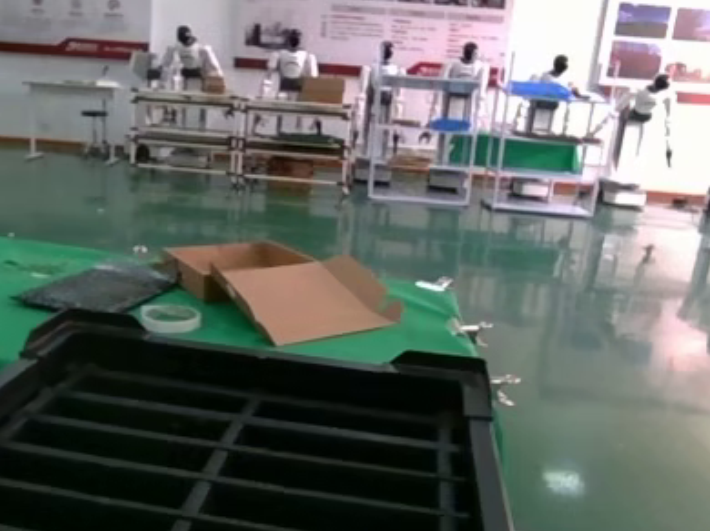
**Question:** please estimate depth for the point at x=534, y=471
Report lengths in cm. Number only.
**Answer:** 225.5

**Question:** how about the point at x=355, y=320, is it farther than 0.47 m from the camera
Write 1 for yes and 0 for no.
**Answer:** 1

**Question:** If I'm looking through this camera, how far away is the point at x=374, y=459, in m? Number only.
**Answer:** 0.470

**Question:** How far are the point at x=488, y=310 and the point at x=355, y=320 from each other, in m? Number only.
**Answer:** 2.717

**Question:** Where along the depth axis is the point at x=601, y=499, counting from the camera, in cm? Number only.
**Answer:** 214.4

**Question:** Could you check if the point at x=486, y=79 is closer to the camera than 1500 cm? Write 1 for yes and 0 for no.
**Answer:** 1

